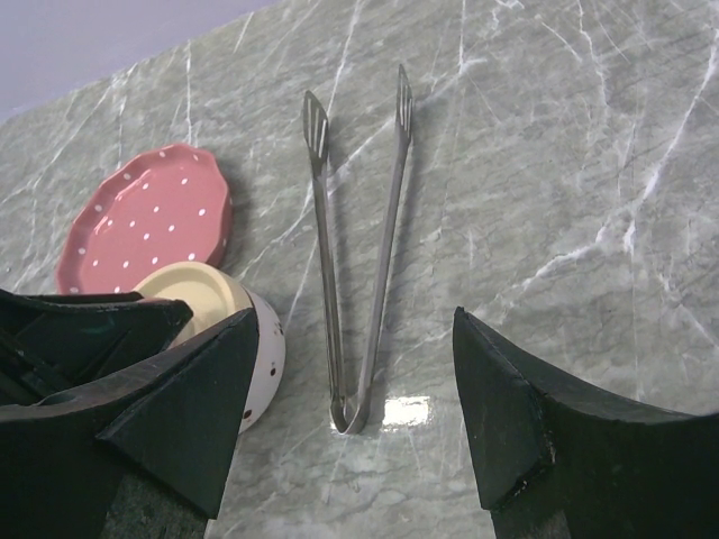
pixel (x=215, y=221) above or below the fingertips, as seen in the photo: above
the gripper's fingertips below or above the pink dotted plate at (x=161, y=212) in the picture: below
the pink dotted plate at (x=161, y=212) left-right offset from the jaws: 19.3 cm left
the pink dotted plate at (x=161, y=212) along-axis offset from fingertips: 22.5 cm
